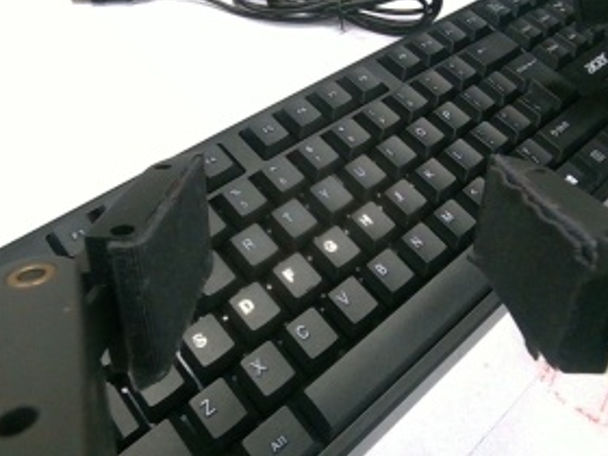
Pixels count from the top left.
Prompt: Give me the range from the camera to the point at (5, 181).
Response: It's roughly 20.1cm from the lens.

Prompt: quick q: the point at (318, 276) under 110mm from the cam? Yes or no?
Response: No.

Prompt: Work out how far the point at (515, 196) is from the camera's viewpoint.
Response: Somewhere near 9.4cm.

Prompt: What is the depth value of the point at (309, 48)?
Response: 26.9cm, roughly.

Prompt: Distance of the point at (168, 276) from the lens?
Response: The camera is 8.7cm from the point at (168, 276).

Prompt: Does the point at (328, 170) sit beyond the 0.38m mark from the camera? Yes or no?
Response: No.

